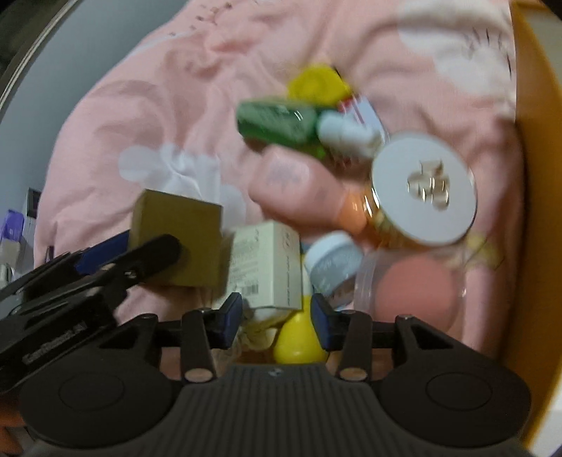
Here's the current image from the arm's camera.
Prompt: Give the 3D distance separating the surface at (x=406, y=244) and the white box located at (x=267, y=264). Use a full sentence.
Response: The Euclidean distance from the surface at (x=406, y=244) to the white box located at (x=267, y=264) measures 3.2 in.

Prompt: Please report the distance between the lens and the surface at (x=419, y=191). Use a full sentence.
Response: Looking through the camera, the surface at (x=419, y=191) is about 5.2 in away.

Prompt: how far away is the white box located at (x=267, y=264) from the camera in this shot
Use a full sentence.
Response: The camera is separated from the white box located at (x=267, y=264) by 6.2 in.

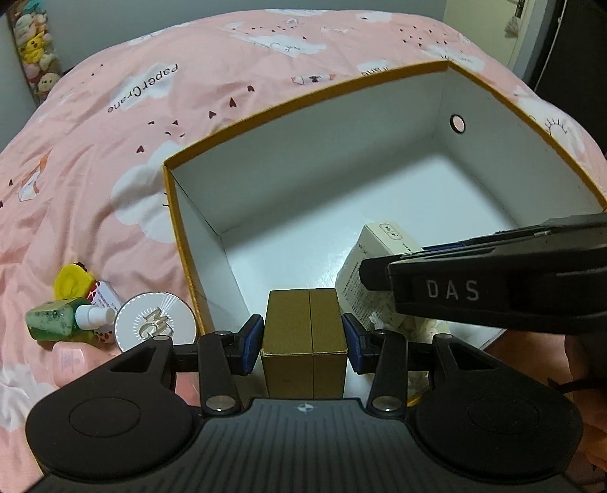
Prompt: Give the 3D distance separating the surface at (x=531, y=161) and the yellow toy located at (x=72, y=283). Use a full sentence.
Response: The Euclidean distance from the surface at (x=531, y=161) to the yellow toy located at (x=72, y=283) measures 18.5 in.

Prompt: Please report the distance between the lens and the surface at (x=214, y=145). Use a full sentence.
Response: Looking through the camera, the surface at (x=214, y=145) is about 7.9 in away.

Prompt: how far away is the round white compact located at (x=155, y=322) from the camera in this shot
Use a full sentence.
Response: The camera is separated from the round white compact located at (x=155, y=322) by 8.1 in.

